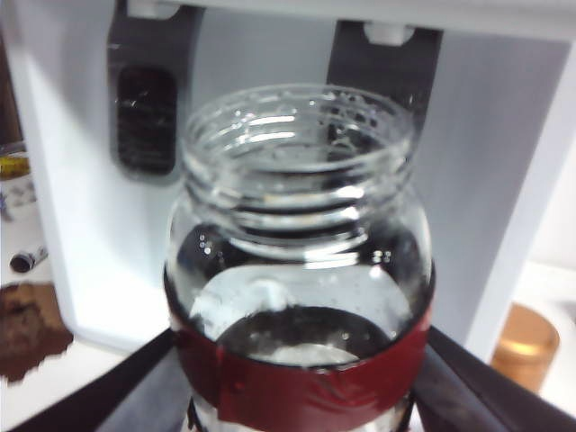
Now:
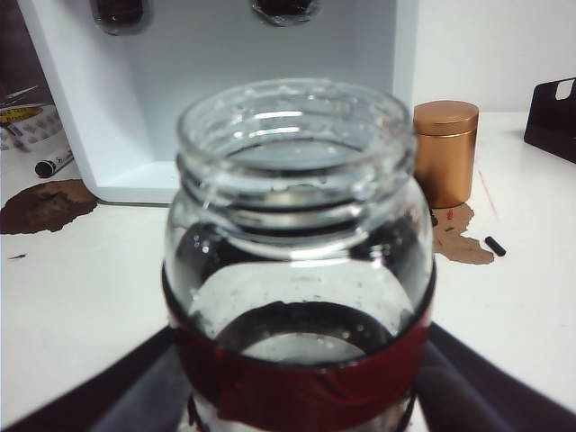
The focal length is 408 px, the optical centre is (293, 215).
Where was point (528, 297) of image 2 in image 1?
out of view
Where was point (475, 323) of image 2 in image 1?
out of view
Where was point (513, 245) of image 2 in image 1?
out of view
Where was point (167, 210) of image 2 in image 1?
hidden
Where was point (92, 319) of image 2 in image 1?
out of view
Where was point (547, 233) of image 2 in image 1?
out of view
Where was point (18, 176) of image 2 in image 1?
out of view
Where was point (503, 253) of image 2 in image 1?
out of view
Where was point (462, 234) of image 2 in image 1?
out of view
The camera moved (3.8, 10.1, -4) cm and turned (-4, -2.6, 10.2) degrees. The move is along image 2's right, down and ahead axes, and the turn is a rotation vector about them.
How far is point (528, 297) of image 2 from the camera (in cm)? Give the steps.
Match in image 1: out of view, so can't triangulate
Depth by eye: about 21.4 cm
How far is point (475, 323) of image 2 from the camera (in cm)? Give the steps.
Match in image 1: out of view, so can't triangulate
Depth by eye: about 20.2 cm
